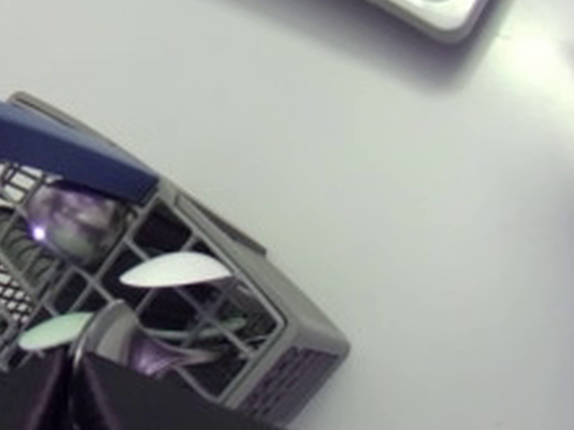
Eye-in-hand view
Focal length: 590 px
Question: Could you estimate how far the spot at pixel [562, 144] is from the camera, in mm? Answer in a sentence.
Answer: Measured from the camera, the spot at pixel [562, 144] is 264 mm away.

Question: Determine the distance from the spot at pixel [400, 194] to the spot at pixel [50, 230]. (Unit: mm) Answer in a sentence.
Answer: A straight line from the spot at pixel [400, 194] to the spot at pixel [50, 230] would be 170 mm long.

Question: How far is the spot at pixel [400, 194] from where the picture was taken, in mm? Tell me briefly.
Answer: The spot at pixel [400, 194] sits 282 mm from the camera.

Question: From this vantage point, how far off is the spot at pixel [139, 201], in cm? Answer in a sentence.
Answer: Along the camera's viewing axis, the spot at pixel [139, 201] is 17.9 cm out.

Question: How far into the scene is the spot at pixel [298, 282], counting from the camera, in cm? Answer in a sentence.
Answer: From the lens, the spot at pixel [298, 282] is about 28.6 cm away.

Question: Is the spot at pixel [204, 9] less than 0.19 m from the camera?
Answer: No

